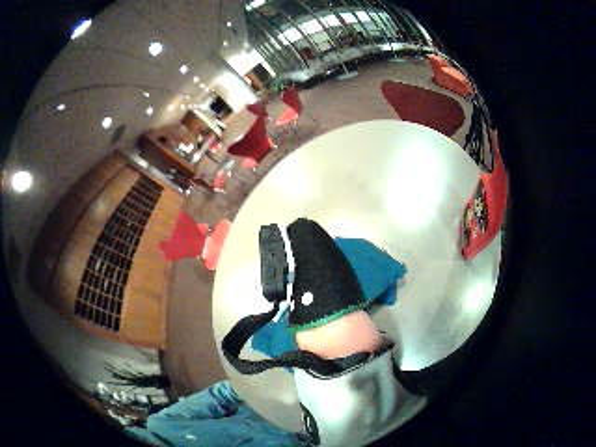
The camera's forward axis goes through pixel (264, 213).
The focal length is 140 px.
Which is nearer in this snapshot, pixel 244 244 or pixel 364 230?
pixel 364 230

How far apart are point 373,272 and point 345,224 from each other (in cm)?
14.2

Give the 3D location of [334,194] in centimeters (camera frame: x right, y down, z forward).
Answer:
(18.2, -5.0, 35.2)

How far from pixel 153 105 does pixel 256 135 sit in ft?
13.200

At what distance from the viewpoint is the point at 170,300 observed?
2379mm

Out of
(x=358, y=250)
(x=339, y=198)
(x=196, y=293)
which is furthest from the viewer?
(x=196, y=293)

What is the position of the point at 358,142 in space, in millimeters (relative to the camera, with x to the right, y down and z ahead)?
(277, -211, 349)

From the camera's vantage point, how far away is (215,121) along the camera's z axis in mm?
5065

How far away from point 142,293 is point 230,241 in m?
3.300

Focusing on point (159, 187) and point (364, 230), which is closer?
point (364, 230)

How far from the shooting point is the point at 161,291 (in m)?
2.545

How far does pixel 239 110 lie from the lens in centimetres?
484.4

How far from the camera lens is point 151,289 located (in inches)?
94.10

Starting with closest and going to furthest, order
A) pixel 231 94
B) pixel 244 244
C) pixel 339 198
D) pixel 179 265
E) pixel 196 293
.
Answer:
1. pixel 339 198
2. pixel 244 244
3. pixel 196 293
4. pixel 179 265
5. pixel 231 94

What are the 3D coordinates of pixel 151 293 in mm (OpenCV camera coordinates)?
(-2442, 1735, 2345)

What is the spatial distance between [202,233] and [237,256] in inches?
47.62

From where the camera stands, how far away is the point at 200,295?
1.927 m

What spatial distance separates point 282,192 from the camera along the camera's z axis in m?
0.491

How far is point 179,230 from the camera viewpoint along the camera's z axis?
1.286 meters

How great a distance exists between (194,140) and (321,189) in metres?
6.594

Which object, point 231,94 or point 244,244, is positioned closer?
point 244,244

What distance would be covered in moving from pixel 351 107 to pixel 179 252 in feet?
9.960

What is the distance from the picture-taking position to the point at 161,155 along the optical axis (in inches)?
158.47
